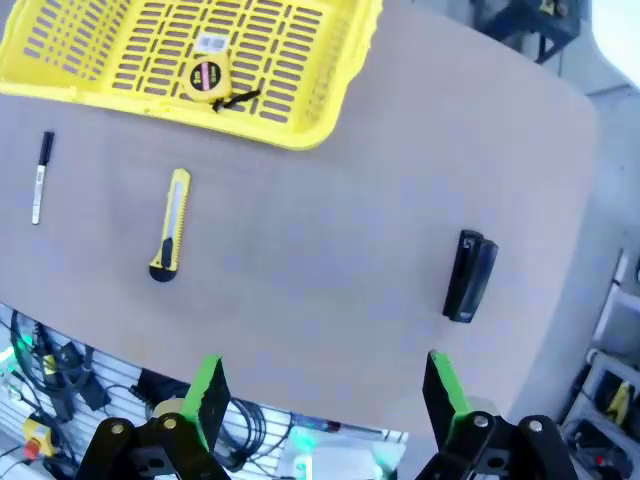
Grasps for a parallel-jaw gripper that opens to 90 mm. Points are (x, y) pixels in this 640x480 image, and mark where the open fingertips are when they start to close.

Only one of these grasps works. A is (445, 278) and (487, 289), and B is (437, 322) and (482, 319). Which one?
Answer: A

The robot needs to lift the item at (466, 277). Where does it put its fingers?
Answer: [[447, 254], [496, 269]]

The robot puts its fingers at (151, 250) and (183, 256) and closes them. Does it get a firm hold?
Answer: Yes

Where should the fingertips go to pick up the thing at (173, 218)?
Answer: [[156, 221], [190, 233]]

